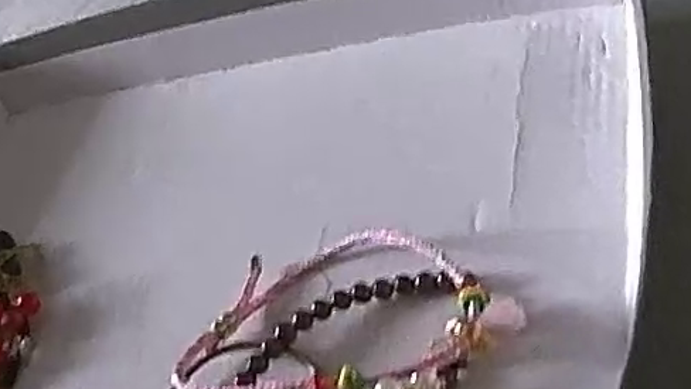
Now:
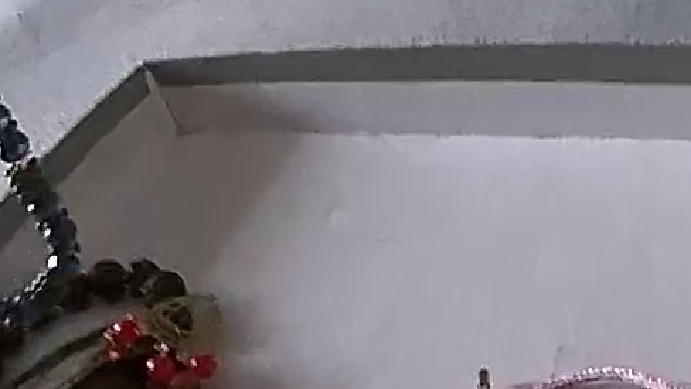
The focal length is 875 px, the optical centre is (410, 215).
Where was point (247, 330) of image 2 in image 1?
[66, 268]
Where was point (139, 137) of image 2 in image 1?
out of view
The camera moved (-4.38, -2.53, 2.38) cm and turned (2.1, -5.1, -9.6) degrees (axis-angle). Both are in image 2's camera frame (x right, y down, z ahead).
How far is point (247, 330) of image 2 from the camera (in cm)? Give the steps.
In image 1: (66, 268)
Lens distortion: too large to triangulate
Depth ≈ 26.7 cm
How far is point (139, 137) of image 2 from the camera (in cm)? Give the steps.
In image 1: out of view, so can't triangulate
Depth ≈ 35.2 cm
